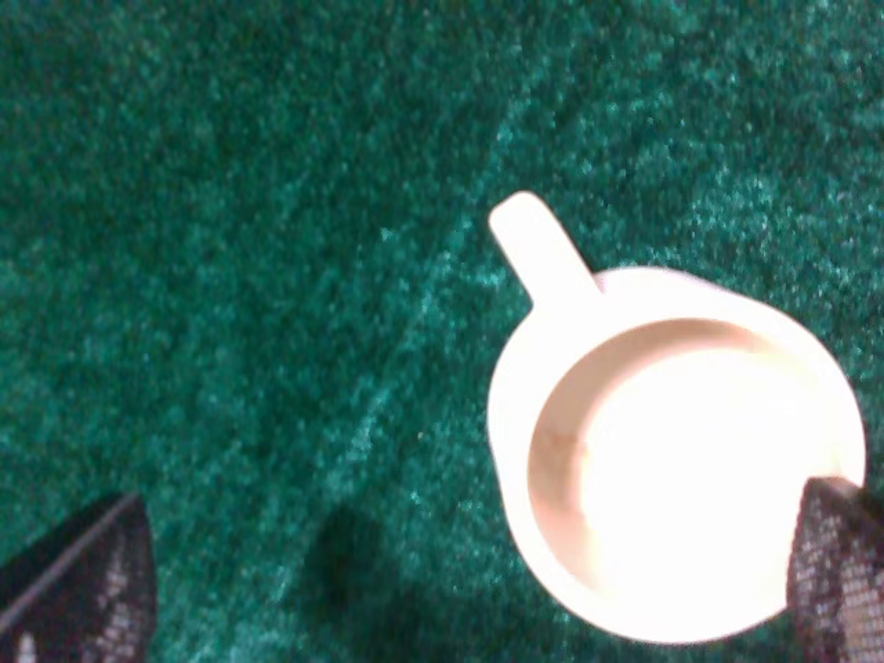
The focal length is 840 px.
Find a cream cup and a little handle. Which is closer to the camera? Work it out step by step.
Cream cup: pixel (677, 470), depth ≈ 15.9 cm
Little handle: pixel (542, 252), depth ≈ 13.0 cm
Compare the depths: 13.0 < 15.9
Answer: little handle
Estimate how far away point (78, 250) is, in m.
0.159
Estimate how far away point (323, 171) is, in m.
0.157
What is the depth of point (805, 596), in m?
0.110
